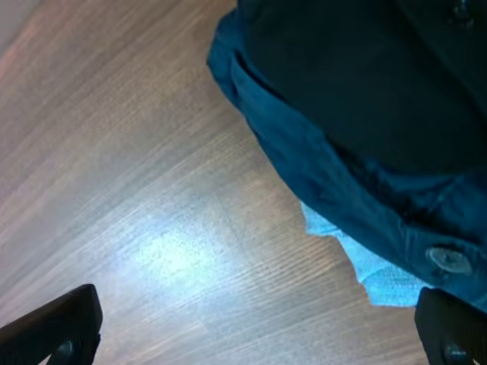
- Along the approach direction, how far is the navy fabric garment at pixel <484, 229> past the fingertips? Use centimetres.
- Approx. 3.6 centimetres.
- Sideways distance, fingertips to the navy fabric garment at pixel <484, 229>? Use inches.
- Right by 3.3 inches.
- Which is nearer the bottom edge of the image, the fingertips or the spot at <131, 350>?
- The spot at <131, 350>.
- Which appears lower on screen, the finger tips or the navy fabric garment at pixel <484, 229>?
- The finger tips.
